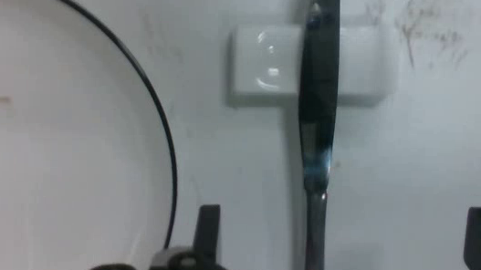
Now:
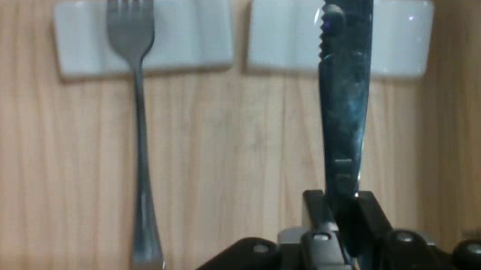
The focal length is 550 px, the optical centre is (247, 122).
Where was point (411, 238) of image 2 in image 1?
on the gripper
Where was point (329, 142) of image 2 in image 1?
moved
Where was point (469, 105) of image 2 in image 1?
out of view
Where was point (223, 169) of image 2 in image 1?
out of view
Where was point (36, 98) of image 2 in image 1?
out of view
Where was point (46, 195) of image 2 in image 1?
out of view
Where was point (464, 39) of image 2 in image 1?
out of view
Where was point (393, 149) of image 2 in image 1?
out of view
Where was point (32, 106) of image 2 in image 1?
out of view
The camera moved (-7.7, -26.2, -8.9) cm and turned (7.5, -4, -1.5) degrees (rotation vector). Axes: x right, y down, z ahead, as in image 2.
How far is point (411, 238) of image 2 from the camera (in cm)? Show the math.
In image 1: it moves with the camera, so can't triangulate
Depth by eye ≈ 13.8 cm
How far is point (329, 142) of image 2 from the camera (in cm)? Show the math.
In image 1: it moved, so can't triangulate
Depth by eye ≈ 17.1 cm
